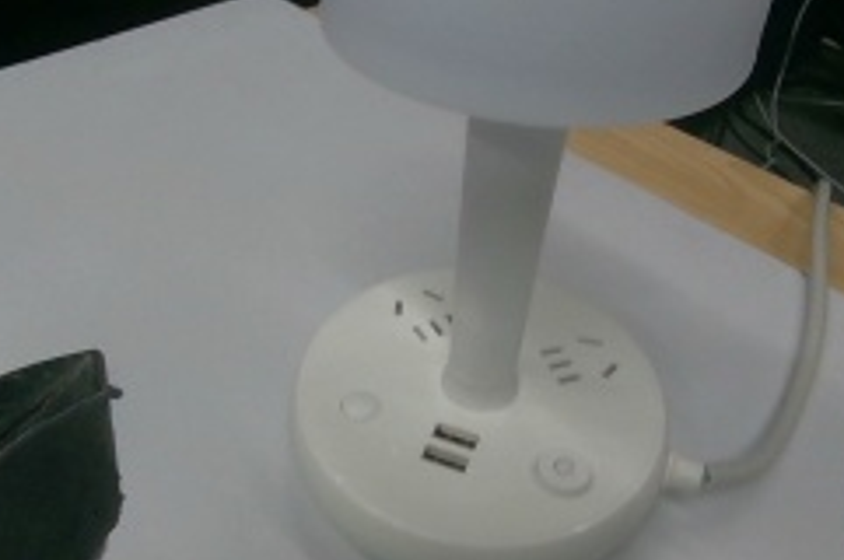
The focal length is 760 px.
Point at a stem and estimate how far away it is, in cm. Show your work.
Position in the image: (502, 250)
Edge pixels: (457, 259), (537, 271)
Size in pixels = sqrt((537 - 457)^2 + (271 - 259)^2) = 81 px
True size ≈ 2.1 cm
Depth = focal length * true size / size in pixels = 760 * 2.1 / 81 = 19.7 cm
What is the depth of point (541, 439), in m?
0.22
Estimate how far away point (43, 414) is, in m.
0.07
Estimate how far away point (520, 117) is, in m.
0.13
